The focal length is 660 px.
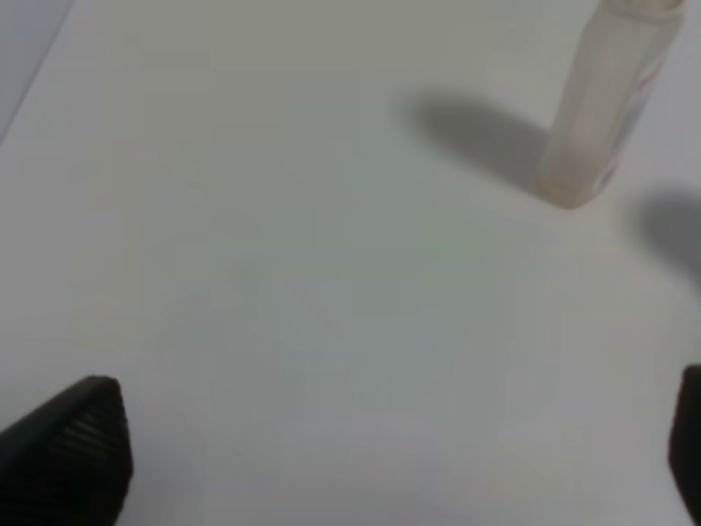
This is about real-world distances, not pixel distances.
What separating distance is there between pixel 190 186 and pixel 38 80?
0.172 meters

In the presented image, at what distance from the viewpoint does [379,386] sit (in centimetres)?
38.2

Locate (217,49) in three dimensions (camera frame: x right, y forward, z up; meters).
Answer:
(-0.115, 0.554, 0.180)

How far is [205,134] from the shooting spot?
0.496 m

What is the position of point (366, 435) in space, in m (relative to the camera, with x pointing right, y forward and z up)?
(0.005, 0.365, -0.092)

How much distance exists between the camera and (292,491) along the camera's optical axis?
347 millimetres

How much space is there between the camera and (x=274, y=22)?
577 mm

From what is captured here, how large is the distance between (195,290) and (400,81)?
243mm

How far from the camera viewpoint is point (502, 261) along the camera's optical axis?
434 millimetres

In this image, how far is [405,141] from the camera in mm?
495

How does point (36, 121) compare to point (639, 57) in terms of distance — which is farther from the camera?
point (36, 121)

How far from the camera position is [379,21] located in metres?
0.581

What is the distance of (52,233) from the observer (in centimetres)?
44.0

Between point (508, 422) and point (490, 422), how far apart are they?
0.010m

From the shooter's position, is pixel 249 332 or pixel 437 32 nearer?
pixel 249 332

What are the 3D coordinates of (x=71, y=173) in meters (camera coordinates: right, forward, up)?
(-0.200, 0.471, 0.066)

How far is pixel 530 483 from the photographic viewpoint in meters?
0.352

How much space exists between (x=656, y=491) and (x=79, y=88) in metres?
0.484

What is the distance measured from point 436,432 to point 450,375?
0.036 metres

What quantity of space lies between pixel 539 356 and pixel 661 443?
78 millimetres
